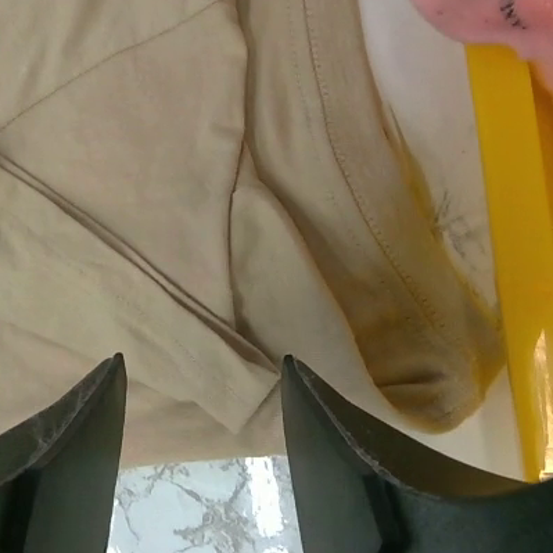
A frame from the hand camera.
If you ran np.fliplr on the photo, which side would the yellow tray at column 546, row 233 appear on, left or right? Left.
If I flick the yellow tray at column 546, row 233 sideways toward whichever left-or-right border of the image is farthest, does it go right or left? Left.
